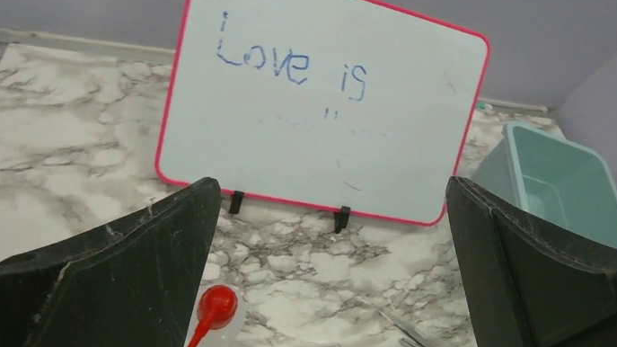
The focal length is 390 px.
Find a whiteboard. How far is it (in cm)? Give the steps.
Pixel: (322, 92)
Opposite edges: (174, 63), (469, 123)
Size in pixels = sqrt((469 - 174)**2 + (123 - 63)**2) = 301 px
Real size ~ 41.5 cm
Depth = focal length * real size / size in pixels = 390 * 41.5 / 301 = 53.8 cm
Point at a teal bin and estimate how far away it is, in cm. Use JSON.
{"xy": [542, 172], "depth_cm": 73.0}
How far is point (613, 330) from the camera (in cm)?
6.0
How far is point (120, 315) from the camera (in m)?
0.083
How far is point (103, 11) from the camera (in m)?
0.583
